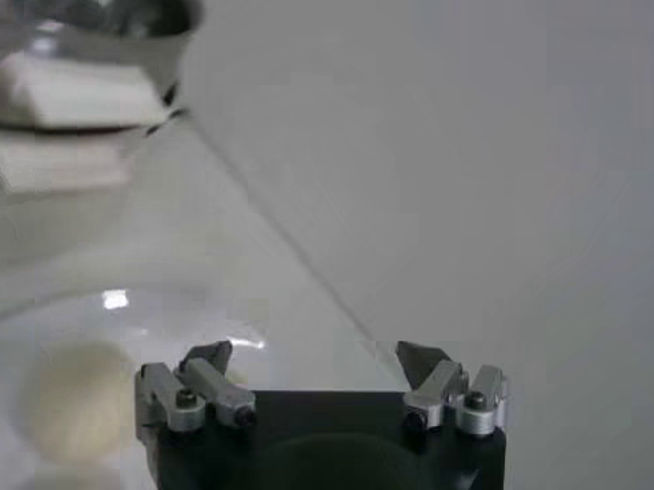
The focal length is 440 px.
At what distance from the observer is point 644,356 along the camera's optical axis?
1.257 ft

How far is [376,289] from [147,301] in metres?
0.29

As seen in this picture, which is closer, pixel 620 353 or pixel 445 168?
pixel 620 353

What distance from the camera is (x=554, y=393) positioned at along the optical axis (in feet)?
1.43

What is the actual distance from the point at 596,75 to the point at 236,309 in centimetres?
36.5

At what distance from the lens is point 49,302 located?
305mm

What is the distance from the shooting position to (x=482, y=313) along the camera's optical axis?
46.8 cm

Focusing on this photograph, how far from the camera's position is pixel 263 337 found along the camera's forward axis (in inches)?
16.25

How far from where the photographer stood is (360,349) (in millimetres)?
479

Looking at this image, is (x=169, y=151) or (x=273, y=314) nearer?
(x=273, y=314)

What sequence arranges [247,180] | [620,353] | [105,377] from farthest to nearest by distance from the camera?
1. [247,180]
2. [620,353]
3. [105,377]

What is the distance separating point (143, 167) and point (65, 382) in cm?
24.2

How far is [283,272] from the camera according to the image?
0.48 metres

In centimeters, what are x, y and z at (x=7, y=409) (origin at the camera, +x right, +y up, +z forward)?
(-20.6, -10.6, 26.4)

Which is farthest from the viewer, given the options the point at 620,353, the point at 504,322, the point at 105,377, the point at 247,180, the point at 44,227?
the point at 247,180

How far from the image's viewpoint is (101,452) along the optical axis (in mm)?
284

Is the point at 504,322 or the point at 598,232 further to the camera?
the point at 504,322

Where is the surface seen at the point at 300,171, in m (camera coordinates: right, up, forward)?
(-0.036, 0.096, 0.569)

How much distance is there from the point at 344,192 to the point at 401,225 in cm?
8.7

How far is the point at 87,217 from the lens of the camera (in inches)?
15.03

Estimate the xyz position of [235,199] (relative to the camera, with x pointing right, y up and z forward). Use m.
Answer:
(-0.108, 0.054, 0.504)

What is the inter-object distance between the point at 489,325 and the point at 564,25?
28.1 centimetres

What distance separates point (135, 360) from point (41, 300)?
82 millimetres
